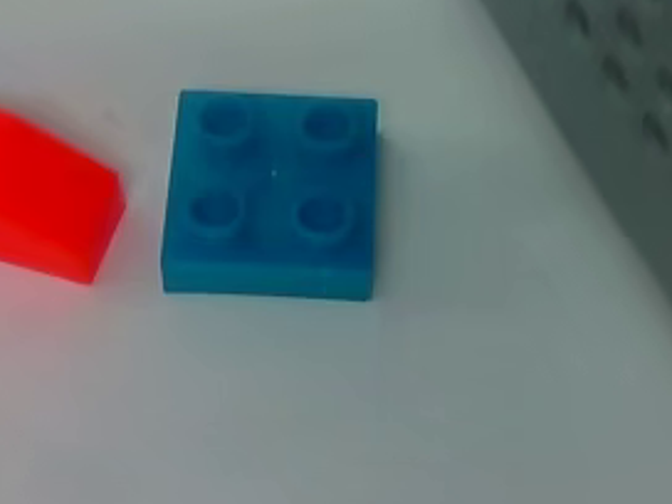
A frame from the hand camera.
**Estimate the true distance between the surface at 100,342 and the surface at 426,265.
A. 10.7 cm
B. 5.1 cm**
B.

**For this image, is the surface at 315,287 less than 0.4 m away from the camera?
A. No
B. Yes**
B.

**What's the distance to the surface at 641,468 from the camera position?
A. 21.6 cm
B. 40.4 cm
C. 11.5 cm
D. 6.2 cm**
A.

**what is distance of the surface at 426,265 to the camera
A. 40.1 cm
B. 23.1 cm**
B.

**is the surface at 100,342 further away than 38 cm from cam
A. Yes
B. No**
B.

